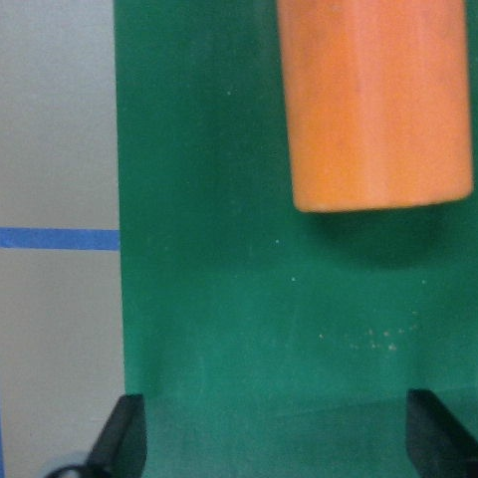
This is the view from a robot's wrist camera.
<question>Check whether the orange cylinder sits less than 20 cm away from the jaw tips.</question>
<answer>Yes</answer>
